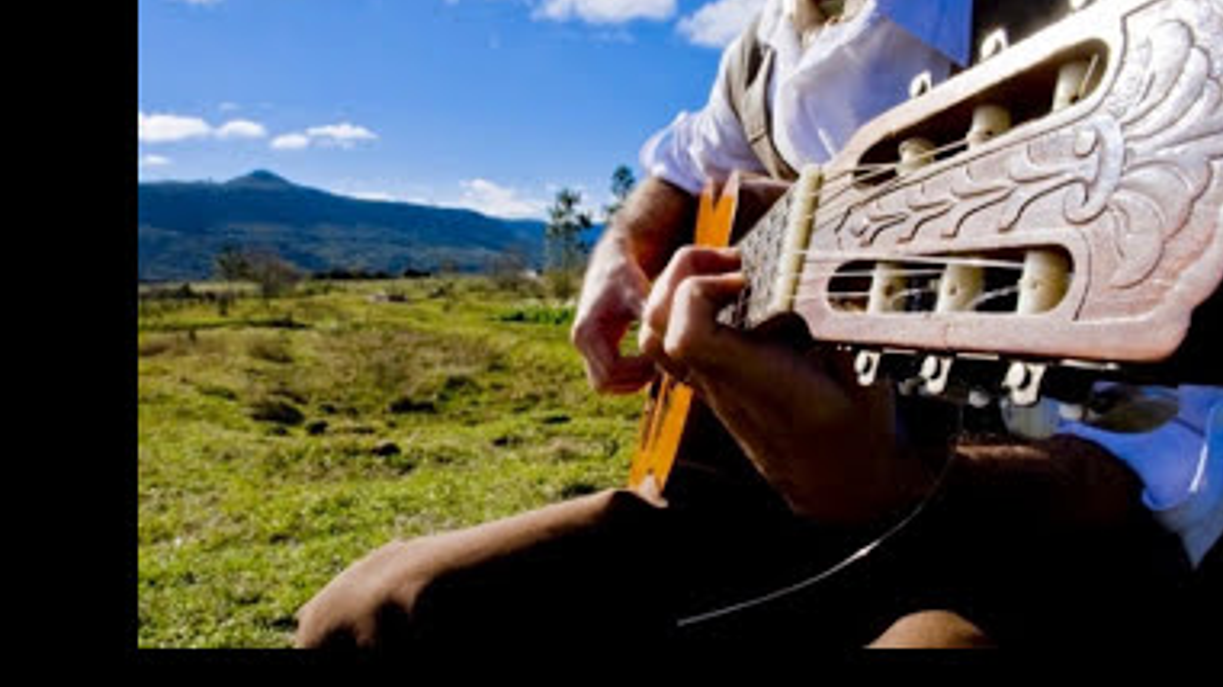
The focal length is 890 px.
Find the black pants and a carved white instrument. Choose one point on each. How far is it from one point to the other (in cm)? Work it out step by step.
Black pants: pixel (762, 547), depth: about 73.5 cm
Carved white instrument: pixel (1044, 187), depth: about 35.4 cm
Difference across the image: about 29.9 cm
Depth difference = 73.5 - 35.4 = 38.1 cm
Straight-line distance = sqrt(difference across the image^2 + depth difference^2) = sqrt(29.9^2 + 38.1^2) = 48.4 cm
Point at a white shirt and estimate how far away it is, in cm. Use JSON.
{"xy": [881, 78], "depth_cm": 69.2}
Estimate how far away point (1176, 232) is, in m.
0.303
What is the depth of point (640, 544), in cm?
75.1
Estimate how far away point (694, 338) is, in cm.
55.0
